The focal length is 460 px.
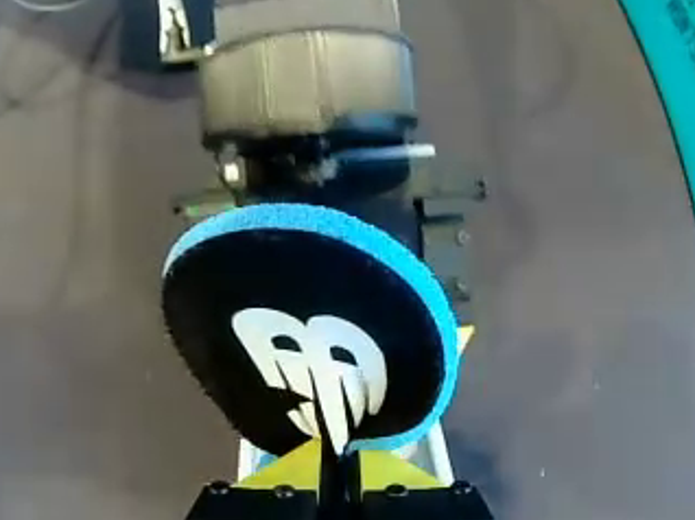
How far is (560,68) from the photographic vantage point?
0.268 m

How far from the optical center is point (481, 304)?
0.806 ft

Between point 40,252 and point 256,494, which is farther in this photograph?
point 40,252

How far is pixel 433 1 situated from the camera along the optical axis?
28.2 cm

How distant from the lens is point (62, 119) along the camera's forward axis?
0.937 feet

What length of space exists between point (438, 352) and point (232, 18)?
0.128m

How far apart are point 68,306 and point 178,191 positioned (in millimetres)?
106

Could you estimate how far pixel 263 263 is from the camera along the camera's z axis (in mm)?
88

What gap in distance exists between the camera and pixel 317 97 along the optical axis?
0.403 feet

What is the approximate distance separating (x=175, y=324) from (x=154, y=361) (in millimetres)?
174

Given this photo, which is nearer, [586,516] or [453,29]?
[586,516]

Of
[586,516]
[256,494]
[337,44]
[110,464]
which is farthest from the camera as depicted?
[110,464]

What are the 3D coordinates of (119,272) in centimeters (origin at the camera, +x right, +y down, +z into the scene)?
(-14.2, 0.7, 26.2)

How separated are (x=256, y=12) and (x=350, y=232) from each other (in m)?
0.103

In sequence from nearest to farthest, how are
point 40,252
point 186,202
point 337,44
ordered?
1. point 337,44
2. point 186,202
3. point 40,252

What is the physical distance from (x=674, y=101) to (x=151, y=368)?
0.384 metres

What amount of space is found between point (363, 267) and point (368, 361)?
2.4 centimetres

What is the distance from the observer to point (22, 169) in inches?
11.07

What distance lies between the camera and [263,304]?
0.310 ft

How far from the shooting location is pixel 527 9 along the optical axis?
10.94 inches

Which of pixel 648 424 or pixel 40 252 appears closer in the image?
pixel 648 424

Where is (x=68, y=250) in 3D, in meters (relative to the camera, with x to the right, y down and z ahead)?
(-0.185, -0.008, 0.267)

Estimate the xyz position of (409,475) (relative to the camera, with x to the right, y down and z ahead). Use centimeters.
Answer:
(1.4, 4.7, 9.3)
